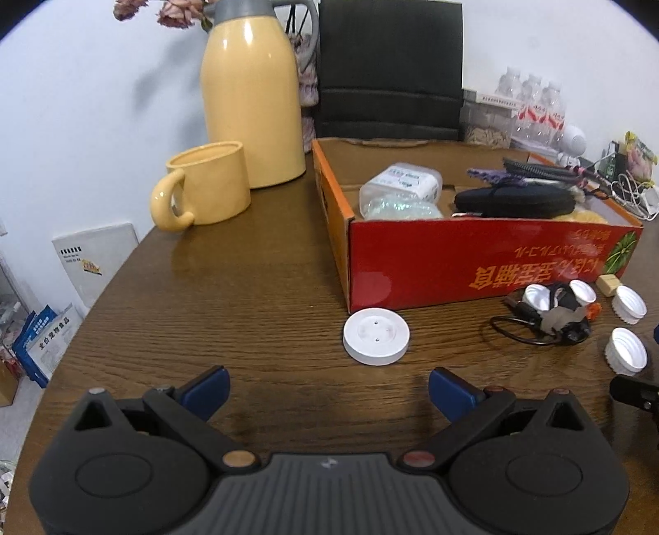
Q1. Is the white cap at pixel (376, 335) or the yellow mug wider in reality?
A1. The yellow mug

Q2. In the camera's frame, what displacement brings the yellow mug at pixel (206, 182) to where the white cap at pixel (376, 335) is? Give left/right, up/down and forward/back.
A2. Right: 15.9 cm; down: 14.5 cm; back: 11.1 cm

